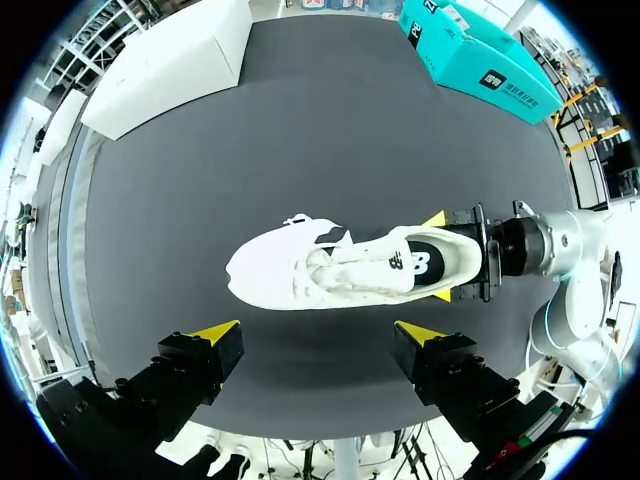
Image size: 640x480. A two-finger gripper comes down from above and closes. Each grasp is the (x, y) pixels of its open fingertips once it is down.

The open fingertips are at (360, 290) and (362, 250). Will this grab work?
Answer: No

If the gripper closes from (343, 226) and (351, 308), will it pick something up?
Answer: Yes

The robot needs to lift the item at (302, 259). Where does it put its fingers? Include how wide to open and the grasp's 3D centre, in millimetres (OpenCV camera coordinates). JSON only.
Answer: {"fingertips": [[340, 225], [349, 309]], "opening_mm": 90, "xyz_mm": [28, 24, 218]}

